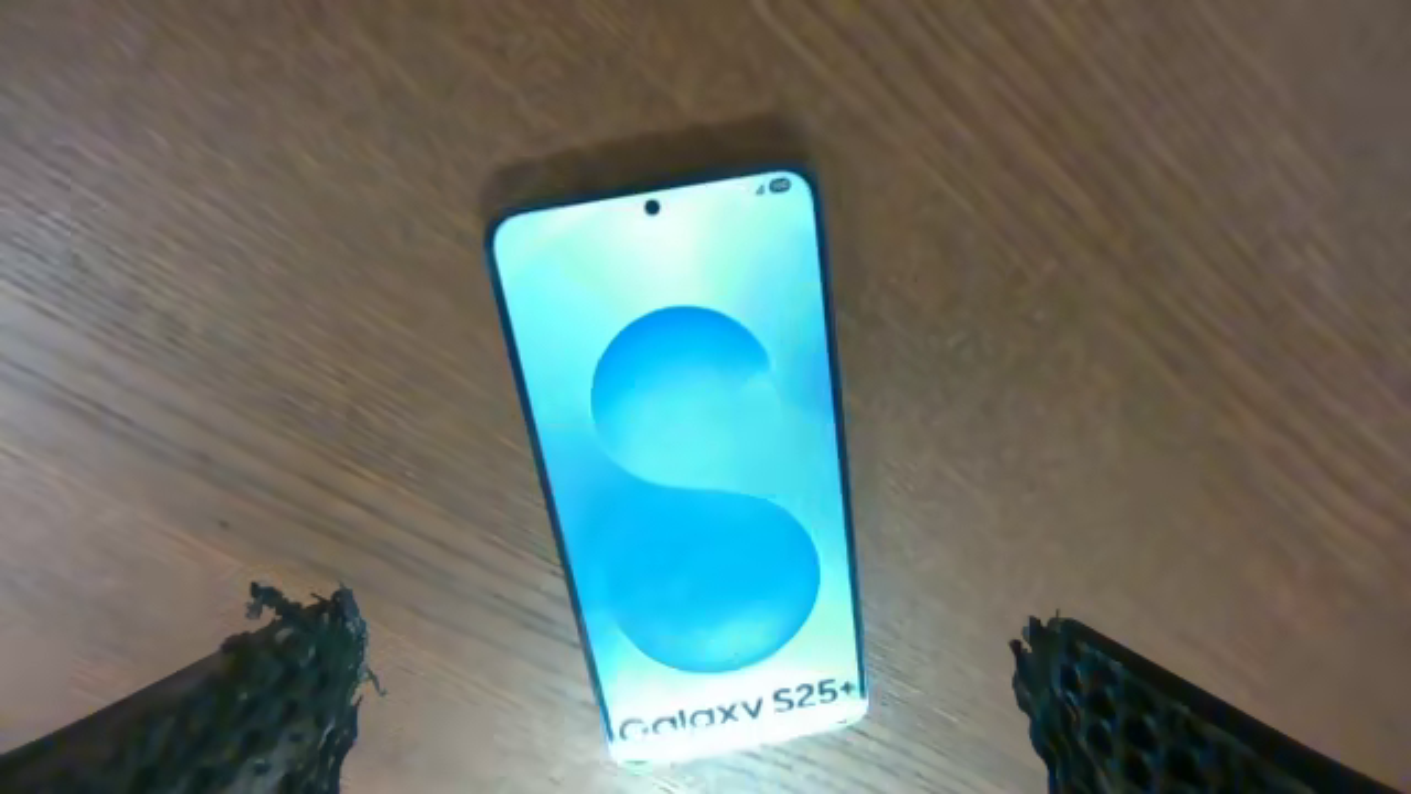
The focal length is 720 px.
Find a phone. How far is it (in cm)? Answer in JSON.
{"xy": [658, 283], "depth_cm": 16.2}
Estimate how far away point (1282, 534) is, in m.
0.221
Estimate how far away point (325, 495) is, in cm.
17.6
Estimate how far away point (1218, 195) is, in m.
0.185
